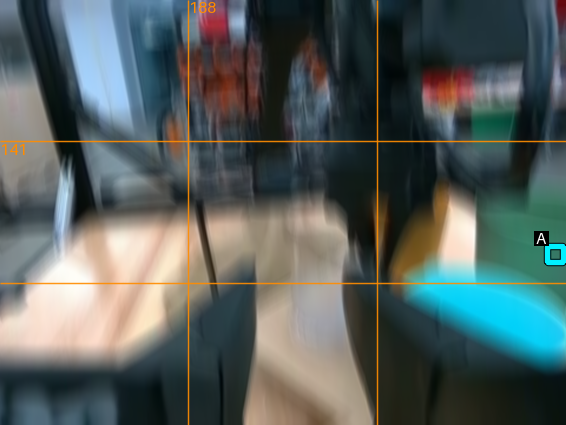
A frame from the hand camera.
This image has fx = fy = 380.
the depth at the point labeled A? Seen from the camera, the point labeled A lies at a depth of 21.5 cm.
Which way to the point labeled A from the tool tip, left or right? With the gripper as reference, the point labeled A sits to the right.
